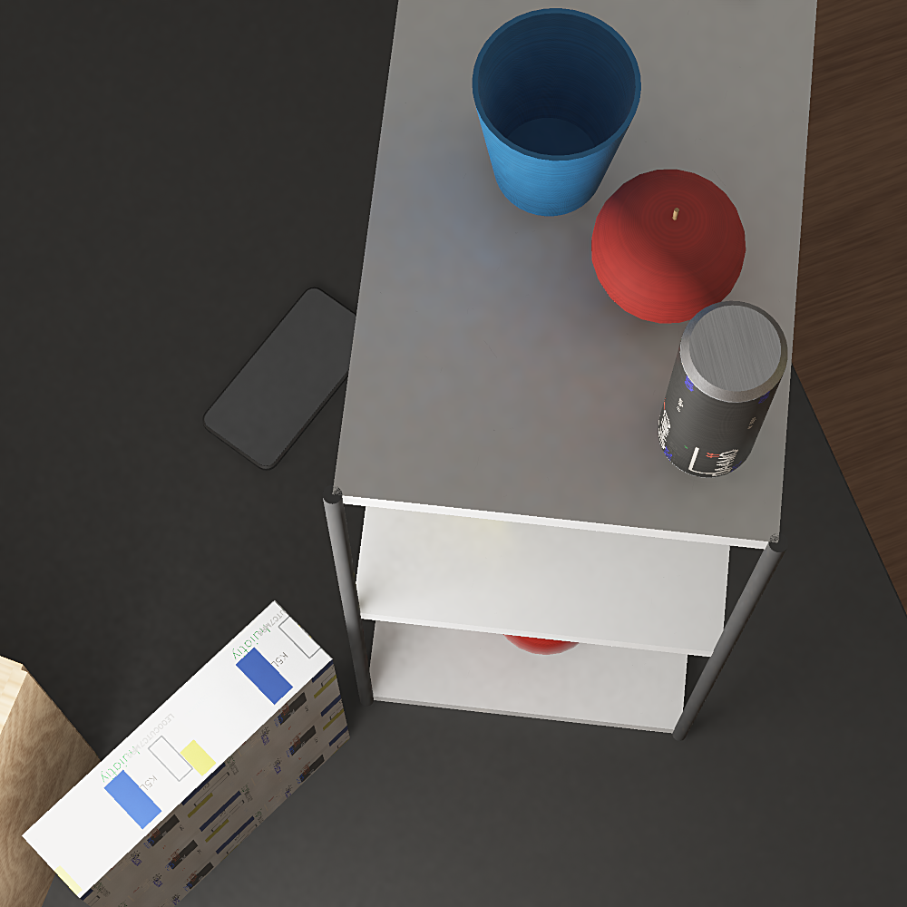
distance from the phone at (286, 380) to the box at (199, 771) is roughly 45 cm
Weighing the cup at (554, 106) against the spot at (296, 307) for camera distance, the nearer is the cup at (554, 106).
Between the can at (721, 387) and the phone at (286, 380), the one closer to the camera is the can.
